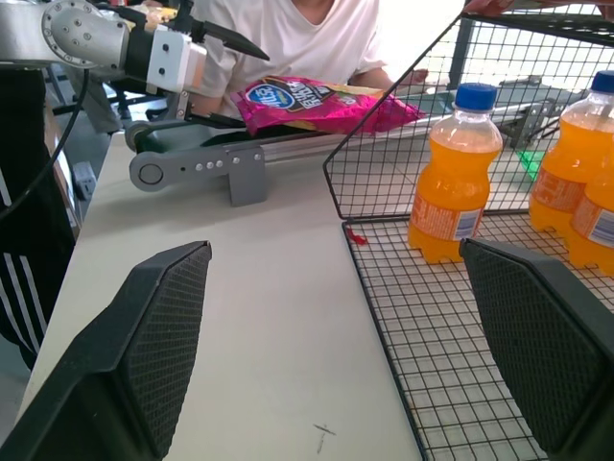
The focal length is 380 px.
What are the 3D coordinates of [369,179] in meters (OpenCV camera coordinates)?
(0.087, -0.067, 0.497)

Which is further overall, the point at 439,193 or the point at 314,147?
the point at 314,147

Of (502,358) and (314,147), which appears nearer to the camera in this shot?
(502,358)

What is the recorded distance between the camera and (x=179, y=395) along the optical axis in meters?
0.074

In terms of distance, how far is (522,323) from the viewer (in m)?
0.075

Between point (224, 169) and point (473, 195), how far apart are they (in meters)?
0.252

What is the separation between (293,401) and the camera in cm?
24.3

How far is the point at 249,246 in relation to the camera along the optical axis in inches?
14.92

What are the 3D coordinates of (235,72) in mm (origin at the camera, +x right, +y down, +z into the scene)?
(-148, -339, 805)

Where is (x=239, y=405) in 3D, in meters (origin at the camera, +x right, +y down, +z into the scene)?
(-0.042, 0.113, 0.240)

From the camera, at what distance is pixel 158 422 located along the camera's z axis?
0.214 ft

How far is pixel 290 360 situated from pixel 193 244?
0.651ft

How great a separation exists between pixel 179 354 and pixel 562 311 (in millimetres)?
72

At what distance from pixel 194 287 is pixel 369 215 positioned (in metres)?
0.350

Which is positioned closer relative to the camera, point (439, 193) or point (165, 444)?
point (165, 444)

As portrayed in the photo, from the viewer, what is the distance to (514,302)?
77 millimetres

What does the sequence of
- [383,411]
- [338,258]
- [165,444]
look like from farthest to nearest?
1. [338,258]
2. [383,411]
3. [165,444]

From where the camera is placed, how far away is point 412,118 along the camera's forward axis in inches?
18.39

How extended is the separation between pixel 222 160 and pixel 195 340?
0.344m

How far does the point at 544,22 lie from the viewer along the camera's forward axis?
245mm

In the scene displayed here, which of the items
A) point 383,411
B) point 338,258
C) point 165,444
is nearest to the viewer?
point 165,444

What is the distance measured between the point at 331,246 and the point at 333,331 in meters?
0.109

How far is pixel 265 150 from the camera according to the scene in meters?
0.429
